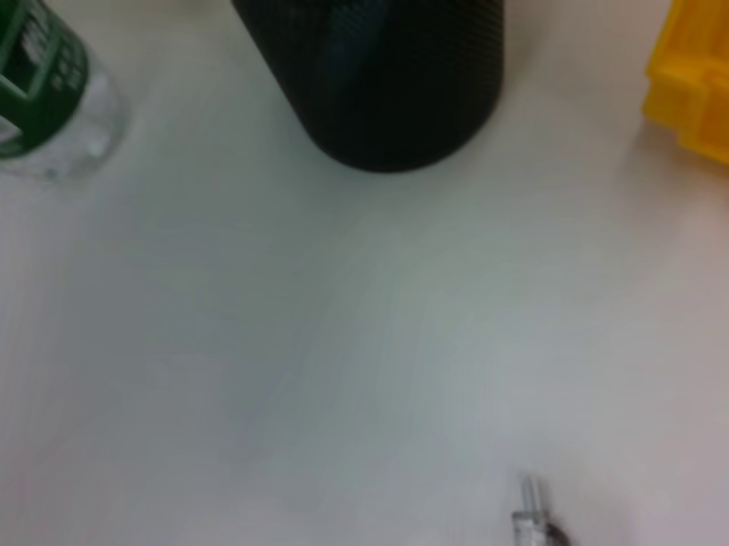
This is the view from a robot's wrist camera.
The actual distance between the pen holder seen at (387, 80) and the yellow bin seen at (689, 80) is close to eight centimetres.
Looking at the spot at pixel (145, 137) and the yellow bin seen at (689, 80), what sits nearer the lens is the yellow bin seen at (689, 80).
In terms of distance to the camera, between the bottle seen at (46, 102) and the pen holder seen at (387, 80) the larger belongs to the bottle.
The estimated depth of the spot at pixel (492, 292) from the camera is twenty-four centimetres.
As the crow flies, the bottle seen at (46, 102) to the spot at pixel (50, 485) is thirteen centimetres.
